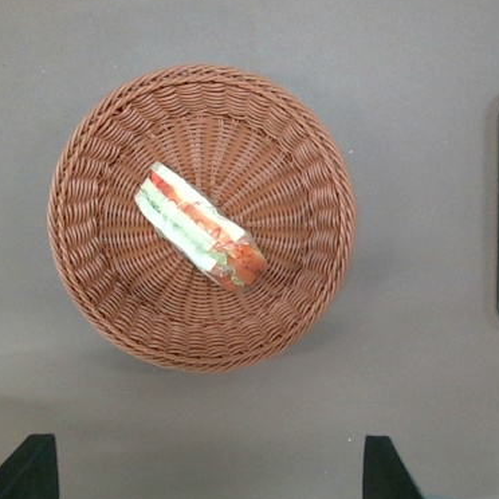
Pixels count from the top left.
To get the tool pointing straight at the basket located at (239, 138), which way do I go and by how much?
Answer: That's 0.0 cm right and 12.9 cm up.
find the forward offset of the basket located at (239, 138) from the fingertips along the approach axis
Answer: Roughly 38.8 cm ahead of the tips.
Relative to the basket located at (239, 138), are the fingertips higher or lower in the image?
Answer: In the image, the fingertips appear lower than the basket located at (239, 138).
